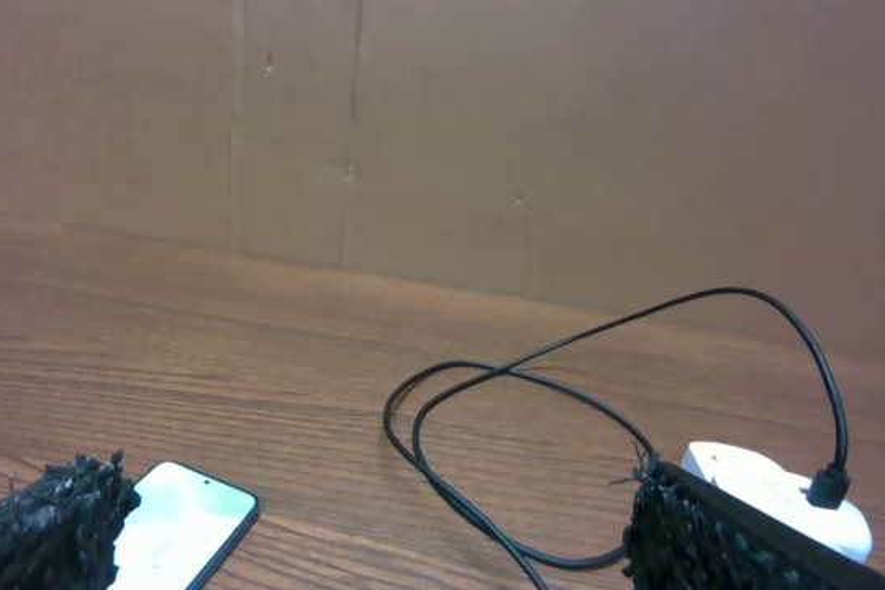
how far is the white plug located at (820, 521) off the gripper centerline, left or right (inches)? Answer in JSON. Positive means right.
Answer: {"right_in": 9}
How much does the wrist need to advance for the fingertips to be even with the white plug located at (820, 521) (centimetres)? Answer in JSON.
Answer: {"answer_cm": 13}
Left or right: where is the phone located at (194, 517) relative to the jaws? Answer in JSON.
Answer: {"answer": "left"}
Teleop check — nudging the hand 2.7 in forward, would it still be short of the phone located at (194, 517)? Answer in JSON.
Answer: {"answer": true}
